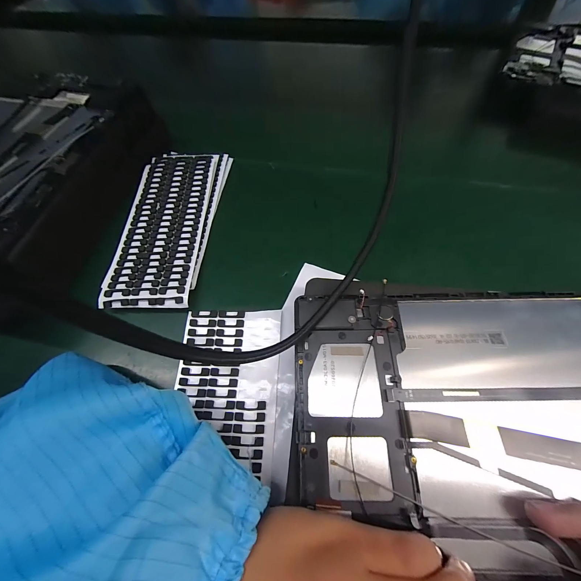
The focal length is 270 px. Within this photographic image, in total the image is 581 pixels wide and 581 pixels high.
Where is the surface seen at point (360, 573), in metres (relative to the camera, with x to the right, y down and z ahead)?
(0.025, 0.102, 0.096)

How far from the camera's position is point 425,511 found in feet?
0.42

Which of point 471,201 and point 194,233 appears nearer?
point 194,233

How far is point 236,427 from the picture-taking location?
0.17m

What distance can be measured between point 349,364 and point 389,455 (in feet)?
0.17

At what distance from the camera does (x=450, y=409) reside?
0.485 feet

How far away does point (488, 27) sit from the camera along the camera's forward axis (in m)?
0.65

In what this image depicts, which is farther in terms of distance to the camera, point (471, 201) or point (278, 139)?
point (278, 139)

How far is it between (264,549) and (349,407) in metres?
0.07

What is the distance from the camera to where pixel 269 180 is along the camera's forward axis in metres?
0.27

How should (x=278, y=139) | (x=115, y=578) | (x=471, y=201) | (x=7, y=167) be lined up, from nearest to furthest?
(x=115, y=578)
(x=7, y=167)
(x=471, y=201)
(x=278, y=139)

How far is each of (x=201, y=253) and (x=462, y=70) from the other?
3.042 ft

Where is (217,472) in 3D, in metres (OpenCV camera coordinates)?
(-0.032, 0.081, 0.118)

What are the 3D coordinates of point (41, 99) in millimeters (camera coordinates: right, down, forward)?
(-239, -183, 256)

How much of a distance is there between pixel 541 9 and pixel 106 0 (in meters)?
1.48

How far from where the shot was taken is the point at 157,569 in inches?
3.67

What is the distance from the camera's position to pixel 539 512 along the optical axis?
11.9cm

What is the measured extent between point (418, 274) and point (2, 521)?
0.26m

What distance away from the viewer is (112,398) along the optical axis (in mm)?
125

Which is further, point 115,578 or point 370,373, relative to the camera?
point 370,373

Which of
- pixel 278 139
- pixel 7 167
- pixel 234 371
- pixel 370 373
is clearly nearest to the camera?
pixel 370 373

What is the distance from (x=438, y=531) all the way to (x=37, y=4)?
109.8 centimetres

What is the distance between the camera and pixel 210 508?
4.26 inches
